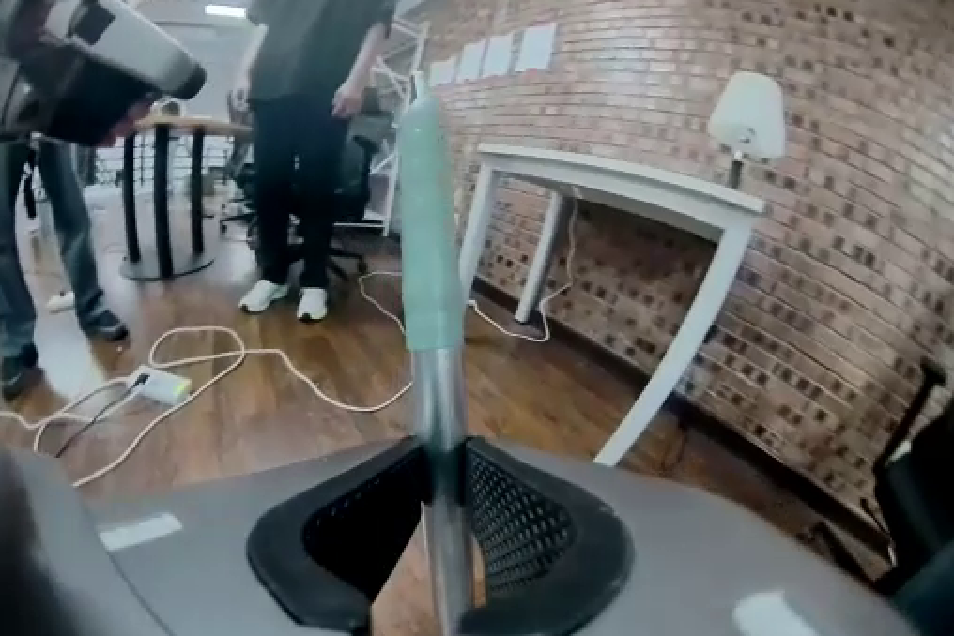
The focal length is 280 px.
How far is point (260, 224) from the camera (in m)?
1.027
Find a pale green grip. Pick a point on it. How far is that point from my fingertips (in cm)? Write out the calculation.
Where the fingertips would meet: pixel (425, 430), depth ≈ 10.7 cm
Pale green grip: pixel (432, 302), depth ≈ 9.6 cm
Forward = object depth − fingertip depth = 9.6 − 10.7 = -1.1 cm
Right of the fingertips ≈ 0.4 cm
Down from the fingertips ≈ -5.1 cm
Distance = √(forward² + right² + down²) = √((-1.1)² + 0.4² + (-5.1)²) = 5.2 cm
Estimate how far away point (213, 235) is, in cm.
173.0
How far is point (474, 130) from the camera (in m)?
1.676
